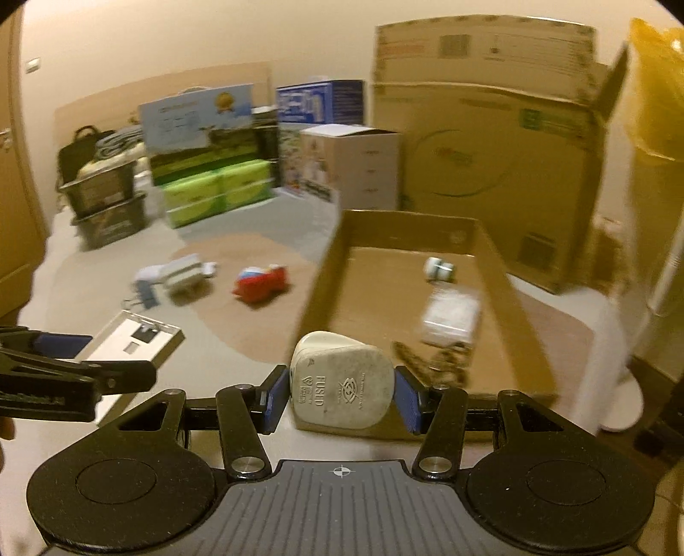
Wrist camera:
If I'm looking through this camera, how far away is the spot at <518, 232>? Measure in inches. 16.1
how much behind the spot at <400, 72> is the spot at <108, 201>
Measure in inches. 5.0
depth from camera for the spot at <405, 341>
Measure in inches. 13.4
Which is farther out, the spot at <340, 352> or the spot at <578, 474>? spot at <340, 352>
